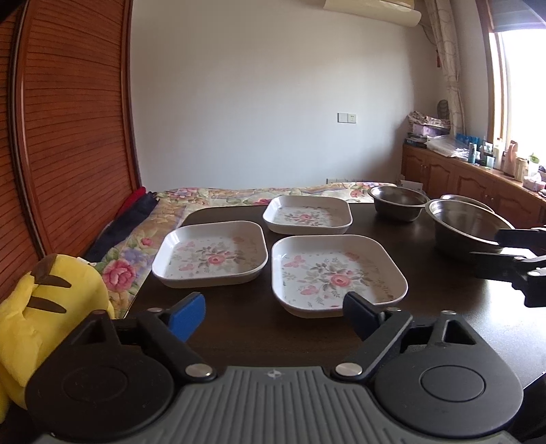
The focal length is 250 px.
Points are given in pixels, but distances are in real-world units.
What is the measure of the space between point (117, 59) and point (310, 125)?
1.546m

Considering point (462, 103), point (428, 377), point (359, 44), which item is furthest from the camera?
point (359, 44)

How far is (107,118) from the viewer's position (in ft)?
2.707

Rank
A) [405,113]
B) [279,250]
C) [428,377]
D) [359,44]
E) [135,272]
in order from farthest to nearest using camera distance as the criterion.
[405,113] > [359,44] > [135,272] > [279,250] > [428,377]

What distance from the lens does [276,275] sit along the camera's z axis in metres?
0.291

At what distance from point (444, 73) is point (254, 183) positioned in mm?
1986

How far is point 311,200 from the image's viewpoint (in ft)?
1.657

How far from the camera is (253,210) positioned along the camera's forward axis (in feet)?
1.635

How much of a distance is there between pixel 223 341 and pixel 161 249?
17.4cm

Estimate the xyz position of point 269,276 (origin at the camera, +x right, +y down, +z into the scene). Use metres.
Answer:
(-0.011, 0.043, 0.308)

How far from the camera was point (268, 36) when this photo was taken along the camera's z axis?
157.5 cm

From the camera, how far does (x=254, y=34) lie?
1.559m

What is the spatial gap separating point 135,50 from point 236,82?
99.7 centimetres

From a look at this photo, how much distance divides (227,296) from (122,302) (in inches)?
19.47

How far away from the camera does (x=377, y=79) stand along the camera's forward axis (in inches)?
69.90

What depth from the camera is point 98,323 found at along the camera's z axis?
7.9 cm

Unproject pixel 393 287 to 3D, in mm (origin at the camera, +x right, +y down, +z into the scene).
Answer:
(134, 53, 272)

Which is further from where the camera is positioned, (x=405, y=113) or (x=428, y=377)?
(x=405, y=113)

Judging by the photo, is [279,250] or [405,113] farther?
[405,113]

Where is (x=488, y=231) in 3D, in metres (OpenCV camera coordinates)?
(0.368, -0.016, 0.336)

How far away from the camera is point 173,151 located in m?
1.959

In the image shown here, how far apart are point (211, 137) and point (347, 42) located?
1438mm

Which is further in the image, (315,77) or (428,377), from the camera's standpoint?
(315,77)
